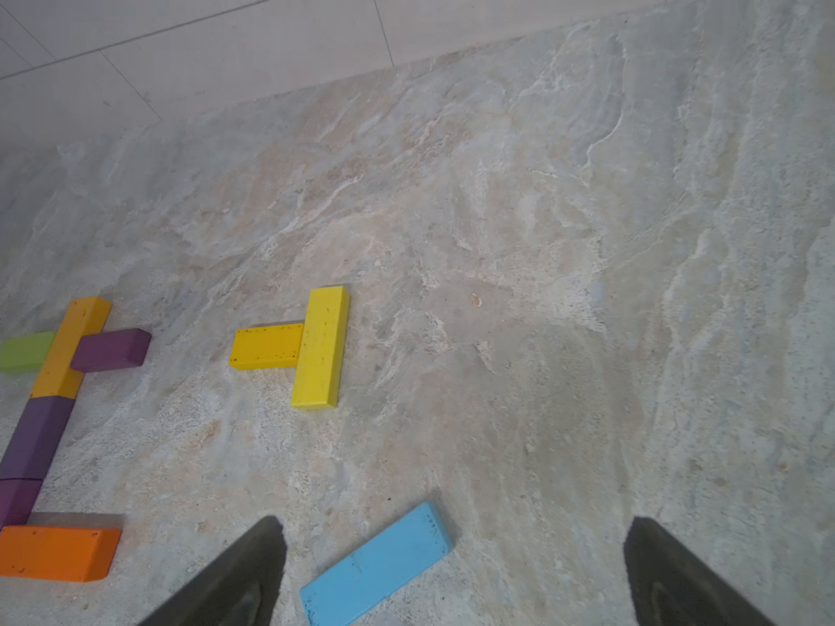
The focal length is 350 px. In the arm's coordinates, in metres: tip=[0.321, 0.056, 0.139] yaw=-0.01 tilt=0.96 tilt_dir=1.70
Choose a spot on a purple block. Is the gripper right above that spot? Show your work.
Purple block: pixel (110, 349)
Spot straight below the gripper: (501, 530)
Offset right in the image ≈ -0.331 m
Offset up in the image ≈ 0.129 m
Image right, in the arm's axes = (cos(yaw), sin(yaw)) = (cos(-0.01), sin(-0.01)) = (1.000, -0.010)
Image up, in the arm's axes = (-sin(yaw), cos(yaw)) = (0.010, 1.000)
Move = offset right · image right + offset up · image up = -0.331 · (1.000, -0.010) + 0.129 · (0.010, 1.000) = (-0.330, 0.132) m
Goal = tip + move = (0.321, 0.056) + (-0.330, 0.132) = (-0.009, 0.188) m
Length of the move = √((-0.330)² + 0.132²) = 0.355 m
Lined up (within 0.02 m)? 0.355 ≥ 0.02, so no
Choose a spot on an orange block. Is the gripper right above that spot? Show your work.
Orange block: pixel (53, 553)
Spot straight below the gripper: (501, 530)
Offset right in the image ≈ -0.308 m
Offset up in the image ≈ -0.015 m
Image right, in the arm's axes = (cos(yaw), sin(yaw)) = (cos(-0.01), sin(-0.01)) = (1.000, -0.010)
Image up, in the arm's axes = (-sin(yaw), cos(yaw)) = (0.010, 1.000)
Move = offset right · image right + offset up · image up = -0.308 · (1.000, -0.010) + (-0.015) · (0.010, 1.000) = (-0.308, -0.012) m
Goal = tip + move = (0.321, 0.056) + (-0.308, -0.012) = (0.013, 0.044) m
Length of the move = √((-0.308)² + (-0.012)²) = 0.308 m
Lined up (within 0.02 m)? 0.308 ≥ 0.02, so no
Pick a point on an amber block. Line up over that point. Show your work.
Amber block: pixel (73, 347)
Spot straight below the gripper: (501, 530)
Offset right in the image ≈ -0.375 m
Offset up in the image ≈ 0.134 m
Image right, in the arm's axes = (cos(yaw), sin(yaw)) = (cos(-0.01), sin(-0.01)) = (1.000, -0.010)
Image up, in the arm's axes = (-sin(yaw), cos(yaw)) = (0.010, 1.000)
Move = offset right · image right + offset up · image up = -0.375 · (1.000, -0.010) + 0.134 · (0.010, 1.000) = (-0.374, 0.138) m
Goal = tip + move = (0.321, 0.056) + (-0.374, 0.138) = (-0.053, 0.194) m
Length of the move = √((-0.374)² + 0.138²) = 0.399 m
Already lined up (within 0.02 m)? 0.399 ≥ 0.02, so no
